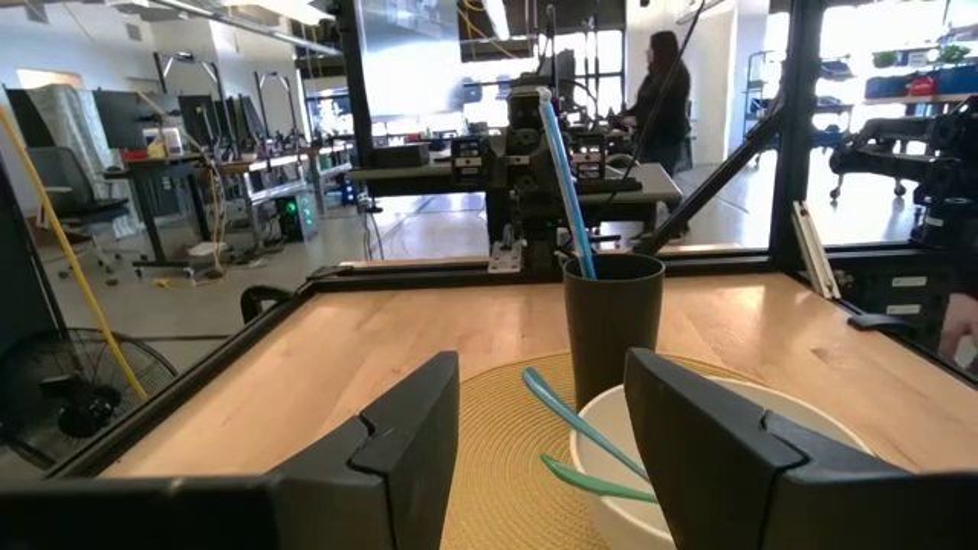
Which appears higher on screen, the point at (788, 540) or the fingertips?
the fingertips
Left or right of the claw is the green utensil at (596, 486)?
right
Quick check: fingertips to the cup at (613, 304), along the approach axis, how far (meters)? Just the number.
0.231
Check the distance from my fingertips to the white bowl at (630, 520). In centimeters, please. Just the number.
14.6
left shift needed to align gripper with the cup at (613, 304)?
no
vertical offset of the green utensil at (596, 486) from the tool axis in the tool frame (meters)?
0.114 down
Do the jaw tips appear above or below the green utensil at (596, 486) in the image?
above
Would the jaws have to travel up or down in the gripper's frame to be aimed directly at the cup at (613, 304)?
down
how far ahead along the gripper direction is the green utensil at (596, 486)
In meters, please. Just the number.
0.088
